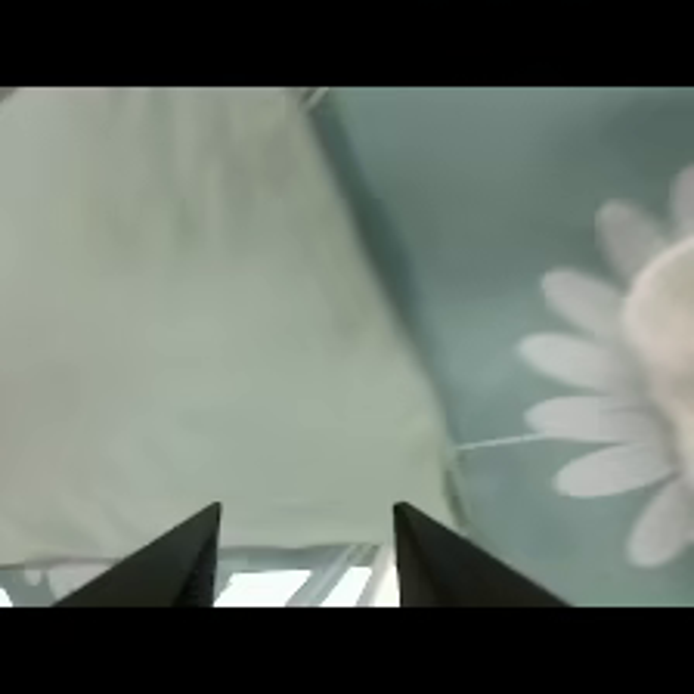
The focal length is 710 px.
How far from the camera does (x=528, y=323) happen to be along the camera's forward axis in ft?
0.681

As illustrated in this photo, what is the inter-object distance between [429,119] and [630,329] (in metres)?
0.080

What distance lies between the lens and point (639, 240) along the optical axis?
0.606 feet

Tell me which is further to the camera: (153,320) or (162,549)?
(153,320)

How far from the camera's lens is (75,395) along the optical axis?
322 mm

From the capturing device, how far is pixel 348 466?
261mm

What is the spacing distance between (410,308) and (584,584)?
108mm

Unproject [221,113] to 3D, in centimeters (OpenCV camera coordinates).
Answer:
(-2.6, -8.8, 22.9)

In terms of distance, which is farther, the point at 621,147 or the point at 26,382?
the point at 26,382

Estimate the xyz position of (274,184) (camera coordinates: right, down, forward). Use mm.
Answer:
(-9, -65, 231)

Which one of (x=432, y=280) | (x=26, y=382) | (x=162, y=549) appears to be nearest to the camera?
(x=162, y=549)

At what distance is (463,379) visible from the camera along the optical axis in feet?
0.737

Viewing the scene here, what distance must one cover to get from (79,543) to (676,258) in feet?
0.995

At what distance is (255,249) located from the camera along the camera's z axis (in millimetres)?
244

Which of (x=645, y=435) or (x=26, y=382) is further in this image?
(x=26, y=382)

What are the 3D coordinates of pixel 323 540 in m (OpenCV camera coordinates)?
(0.009, 0.062, 0.282)

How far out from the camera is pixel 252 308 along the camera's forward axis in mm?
254

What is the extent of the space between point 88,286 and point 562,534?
0.202 m

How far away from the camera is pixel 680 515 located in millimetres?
208

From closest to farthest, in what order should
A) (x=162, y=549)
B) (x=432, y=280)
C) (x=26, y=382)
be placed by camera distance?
(x=162, y=549)
(x=432, y=280)
(x=26, y=382)

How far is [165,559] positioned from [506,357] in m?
0.120

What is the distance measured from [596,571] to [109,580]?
161mm

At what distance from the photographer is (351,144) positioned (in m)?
0.213
